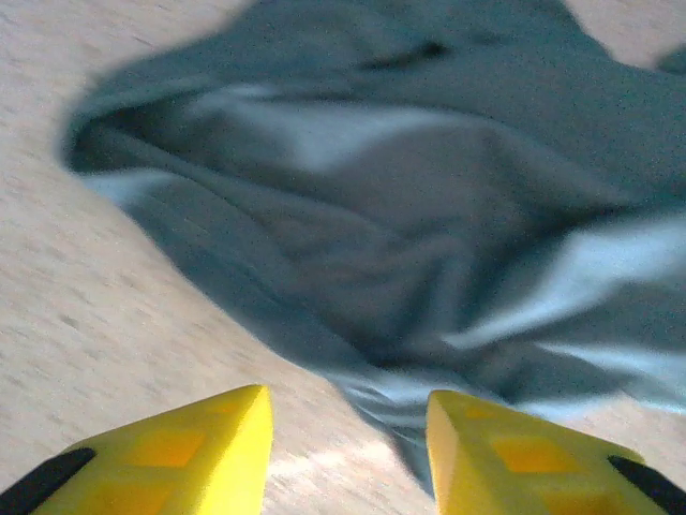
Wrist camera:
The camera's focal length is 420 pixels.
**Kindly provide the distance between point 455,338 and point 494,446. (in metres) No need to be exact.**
0.14 metres

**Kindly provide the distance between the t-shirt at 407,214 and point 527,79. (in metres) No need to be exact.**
0.10 metres

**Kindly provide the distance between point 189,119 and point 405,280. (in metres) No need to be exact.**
0.12 metres

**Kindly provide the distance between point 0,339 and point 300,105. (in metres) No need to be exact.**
0.15 metres

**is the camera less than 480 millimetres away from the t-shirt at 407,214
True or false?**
true

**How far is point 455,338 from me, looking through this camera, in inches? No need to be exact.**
8 inches

